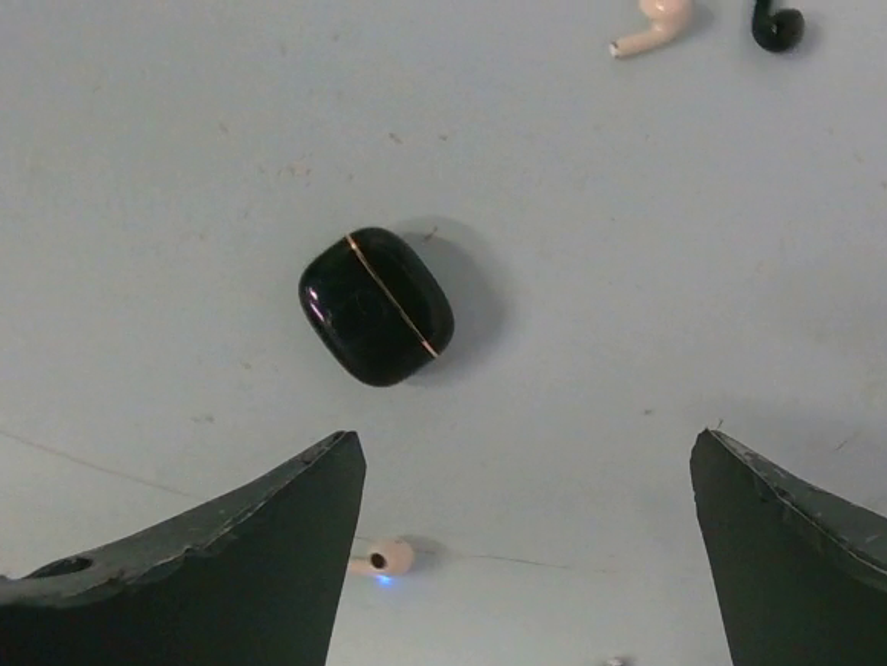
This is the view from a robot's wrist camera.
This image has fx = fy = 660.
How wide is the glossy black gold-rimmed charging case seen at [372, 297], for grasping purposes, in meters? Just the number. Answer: 0.043
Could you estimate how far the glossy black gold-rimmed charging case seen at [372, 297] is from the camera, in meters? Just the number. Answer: 0.224
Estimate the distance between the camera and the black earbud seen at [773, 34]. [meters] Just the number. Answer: 0.240
